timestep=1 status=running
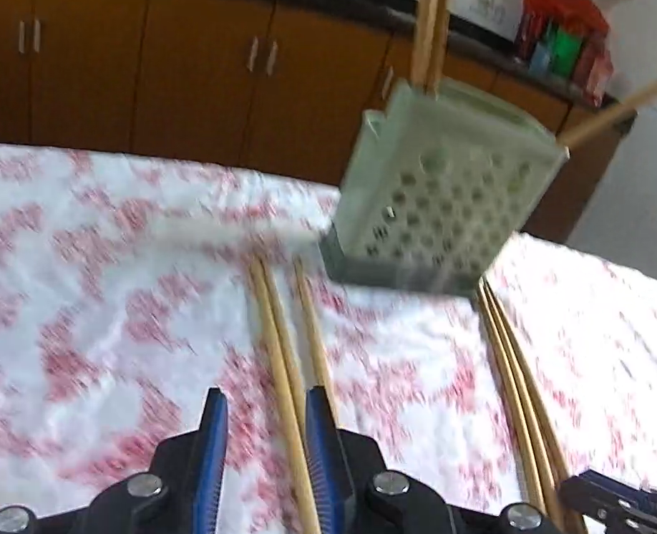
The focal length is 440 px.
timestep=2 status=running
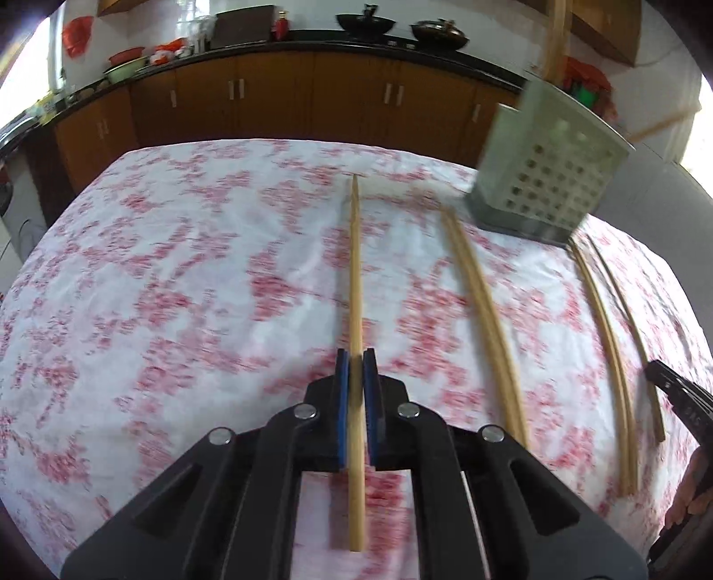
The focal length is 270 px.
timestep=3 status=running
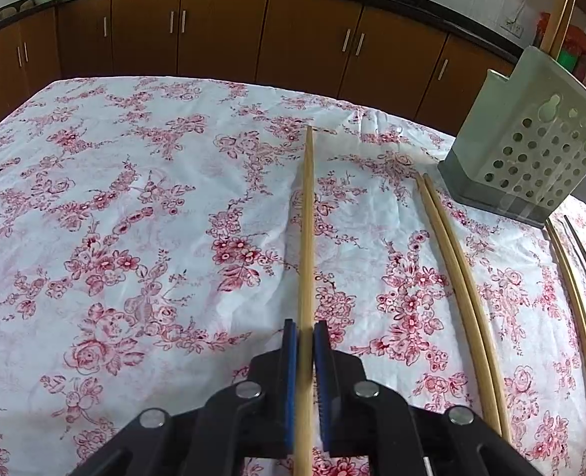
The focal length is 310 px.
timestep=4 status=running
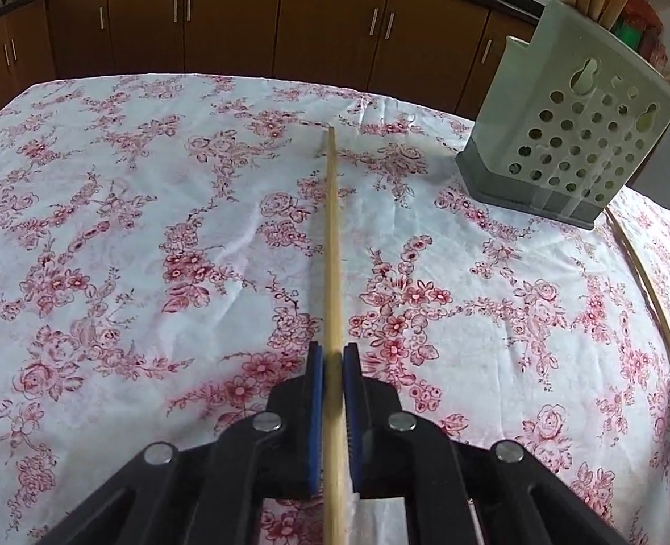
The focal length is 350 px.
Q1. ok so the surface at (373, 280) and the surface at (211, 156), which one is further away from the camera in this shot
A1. surface at (211, 156)

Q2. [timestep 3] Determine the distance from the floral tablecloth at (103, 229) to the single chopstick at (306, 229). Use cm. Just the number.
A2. 11.3

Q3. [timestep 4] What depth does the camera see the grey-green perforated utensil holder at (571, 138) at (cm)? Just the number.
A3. 17.2

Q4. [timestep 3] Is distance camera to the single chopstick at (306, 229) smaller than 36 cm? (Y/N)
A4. Y.

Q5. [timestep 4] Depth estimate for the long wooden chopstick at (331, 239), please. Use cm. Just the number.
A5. 16.7

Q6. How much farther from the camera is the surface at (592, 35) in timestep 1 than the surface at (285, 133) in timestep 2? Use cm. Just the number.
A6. 39.4

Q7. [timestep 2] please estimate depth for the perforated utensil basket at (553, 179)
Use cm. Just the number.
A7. 17.1

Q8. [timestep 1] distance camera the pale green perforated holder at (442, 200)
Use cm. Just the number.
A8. 27.3

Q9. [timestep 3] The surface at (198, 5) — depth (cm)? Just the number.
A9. 97.3

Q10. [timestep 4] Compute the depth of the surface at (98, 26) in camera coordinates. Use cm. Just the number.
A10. 94.1

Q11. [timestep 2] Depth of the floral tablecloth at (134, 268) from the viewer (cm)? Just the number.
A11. 14.6

